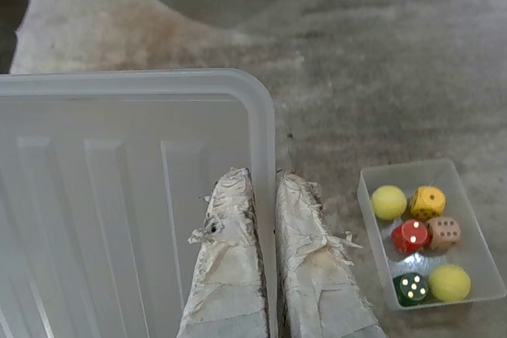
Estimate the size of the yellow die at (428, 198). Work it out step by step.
Actual span ≈ 6.9 cm
Edge pixels: (422, 220), (433, 185)
Apparent span = √((433 - 422)² + (220 - 185)²) = 37 px
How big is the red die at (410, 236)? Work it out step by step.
Actual span ≈ 6.5 cm
Edge pixels: (395, 247), (426, 226)
Apparent span = √((426 - 395)² + (247 - 226)²) = 37 px
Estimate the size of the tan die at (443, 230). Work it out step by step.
Actual span ≈ 5.9 cm
Edge pixels: (442, 216), (446, 248)
Apparent span = √((446 - 442)² + (248 - 216)²) = 32 px
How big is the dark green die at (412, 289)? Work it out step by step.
Actual span ≈ 5.3 cm
Edge pixels: (407, 273), (417, 304)
Apparent span = √((417 - 407)² + (304 - 273)²) = 33 px
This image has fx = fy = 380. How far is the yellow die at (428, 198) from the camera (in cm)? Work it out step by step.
Depth = focal length × actual span / apparent span = 380 × 6.9 / 37 = 70.9 cm
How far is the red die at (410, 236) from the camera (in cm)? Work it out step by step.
Depth = focal length × actual span / apparent span = 380 × 6.5 / 37 = 66.8 cm
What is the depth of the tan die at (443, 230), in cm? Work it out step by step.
Depth = focal length × actual span / apparent span = 380 × 5.9 / 32 = 70.1 cm
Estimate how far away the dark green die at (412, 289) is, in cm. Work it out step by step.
Depth = focal length × actual span / apparent span = 380 × 5.3 / 33 = 61.0 cm
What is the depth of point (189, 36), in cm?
102.6
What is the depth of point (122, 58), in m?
1.006
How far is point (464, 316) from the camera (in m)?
0.670
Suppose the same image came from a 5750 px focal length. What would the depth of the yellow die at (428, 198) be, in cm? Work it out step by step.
Depth = focal length × actual span / apparent span = 5750 × 6.9 / 37 = 1072.3 cm
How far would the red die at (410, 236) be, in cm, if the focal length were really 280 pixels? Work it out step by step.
Depth = focal length × actual span / apparent span = 280 × 6.5 / 37 = 49.2 cm
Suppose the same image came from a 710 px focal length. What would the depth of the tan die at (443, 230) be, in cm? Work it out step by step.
Depth = focal length × actual span / apparent span = 710 × 5.9 / 32 = 130.9 cm
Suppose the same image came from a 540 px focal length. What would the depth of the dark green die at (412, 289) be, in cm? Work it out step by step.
Depth = focal length × actual span / apparent span = 540 × 5.3 / 33 = 86.7 cm
